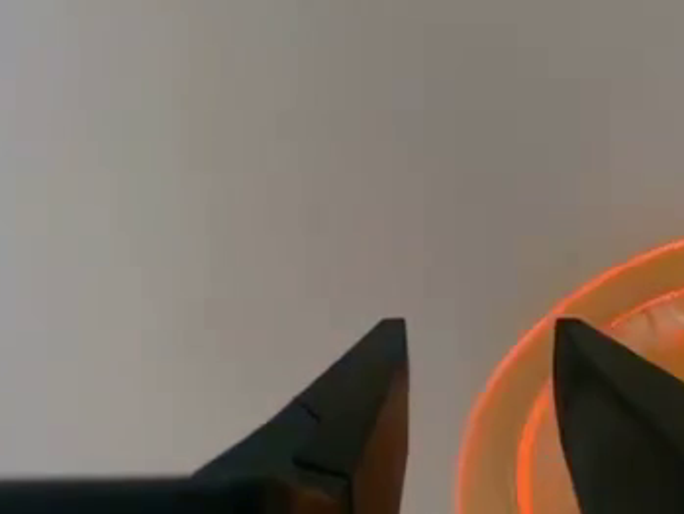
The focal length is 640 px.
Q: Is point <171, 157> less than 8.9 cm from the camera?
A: No
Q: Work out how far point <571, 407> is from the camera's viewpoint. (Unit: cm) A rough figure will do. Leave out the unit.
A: 9
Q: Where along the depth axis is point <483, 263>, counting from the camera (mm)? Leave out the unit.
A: 159
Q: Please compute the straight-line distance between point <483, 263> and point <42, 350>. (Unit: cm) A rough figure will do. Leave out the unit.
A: 14
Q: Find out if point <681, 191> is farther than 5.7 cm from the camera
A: Yes
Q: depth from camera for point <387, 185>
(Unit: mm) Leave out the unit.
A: 161
